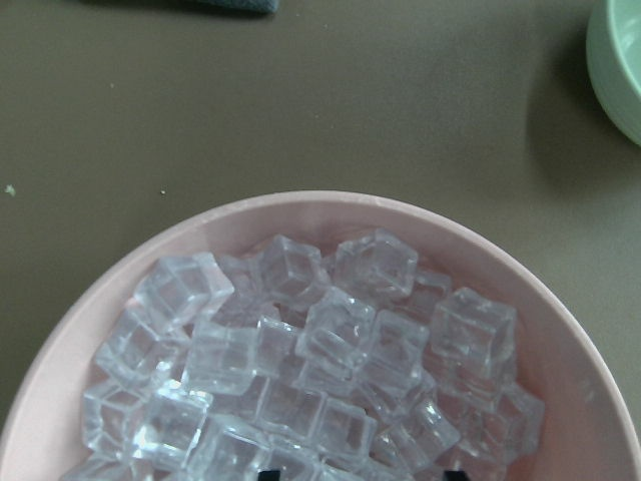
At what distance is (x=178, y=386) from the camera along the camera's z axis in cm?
18.0

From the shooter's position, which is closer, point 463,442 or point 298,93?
point 463,442

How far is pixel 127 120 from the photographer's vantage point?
0.845ft

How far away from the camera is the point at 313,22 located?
26.2 cm

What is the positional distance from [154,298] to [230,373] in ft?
0.138

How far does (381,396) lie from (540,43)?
0.690ft

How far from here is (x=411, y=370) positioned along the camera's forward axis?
0.183 m

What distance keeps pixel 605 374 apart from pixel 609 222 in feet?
0.437

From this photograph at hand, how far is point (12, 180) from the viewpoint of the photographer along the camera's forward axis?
255mm

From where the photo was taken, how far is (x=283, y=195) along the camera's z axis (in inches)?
6.04

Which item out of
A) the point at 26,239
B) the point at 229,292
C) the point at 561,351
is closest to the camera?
the point at 561,351

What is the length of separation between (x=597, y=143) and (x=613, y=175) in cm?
1.9

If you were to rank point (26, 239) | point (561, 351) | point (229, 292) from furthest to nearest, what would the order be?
point (26, 239), point (229, 292), point (561, 351)

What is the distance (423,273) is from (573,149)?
0.136m

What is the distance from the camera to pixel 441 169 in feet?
0.821

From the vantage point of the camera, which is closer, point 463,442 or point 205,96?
point 463,442

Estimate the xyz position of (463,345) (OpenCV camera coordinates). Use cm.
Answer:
(5.3, 4.0, 17.4)

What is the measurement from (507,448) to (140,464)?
5.55 inches

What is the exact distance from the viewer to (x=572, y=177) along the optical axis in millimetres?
248

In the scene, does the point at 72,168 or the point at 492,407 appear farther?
the point at 72,168

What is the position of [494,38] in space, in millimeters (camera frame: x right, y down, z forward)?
(96, -112, 258)

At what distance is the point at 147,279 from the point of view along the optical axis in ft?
0.532

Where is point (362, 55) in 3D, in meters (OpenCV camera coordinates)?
(0.023, -0.103, 0.259)
